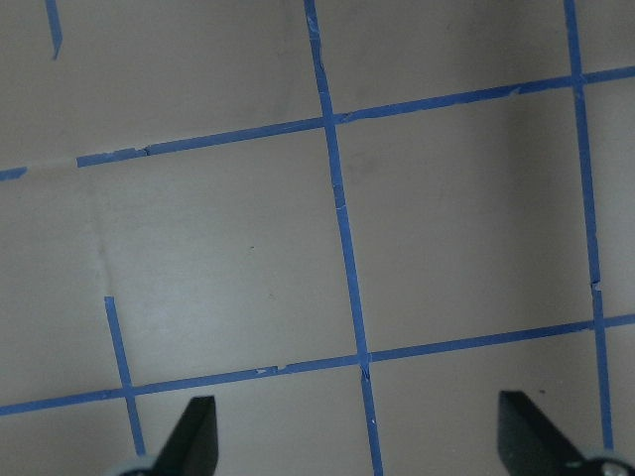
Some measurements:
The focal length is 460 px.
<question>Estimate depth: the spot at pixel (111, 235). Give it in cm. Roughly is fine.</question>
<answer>46cm</answer>
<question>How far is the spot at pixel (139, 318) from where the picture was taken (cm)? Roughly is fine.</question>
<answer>47cm</answer>
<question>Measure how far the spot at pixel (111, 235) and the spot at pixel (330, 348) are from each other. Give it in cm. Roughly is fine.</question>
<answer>25cm</answer>
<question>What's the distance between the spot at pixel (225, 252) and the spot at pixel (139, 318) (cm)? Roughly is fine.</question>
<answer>11cm</answer>
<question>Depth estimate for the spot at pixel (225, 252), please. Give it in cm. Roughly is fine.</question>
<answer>46cm</answer>
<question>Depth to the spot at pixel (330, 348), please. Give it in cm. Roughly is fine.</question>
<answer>47cm</answer>
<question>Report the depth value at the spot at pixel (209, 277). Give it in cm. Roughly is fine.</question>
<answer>46cm</answer>
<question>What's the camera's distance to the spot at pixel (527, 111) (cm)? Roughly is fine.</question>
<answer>44cm</answer>
